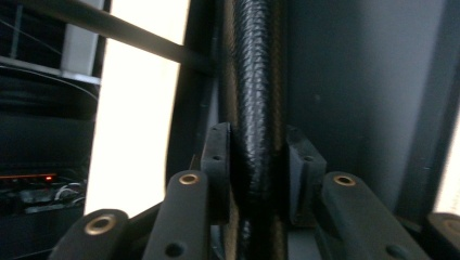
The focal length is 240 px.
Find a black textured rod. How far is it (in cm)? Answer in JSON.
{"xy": [253, 66], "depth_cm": 9.5}
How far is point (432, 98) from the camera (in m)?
0.106
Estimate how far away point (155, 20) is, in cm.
25.5
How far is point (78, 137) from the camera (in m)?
1.487
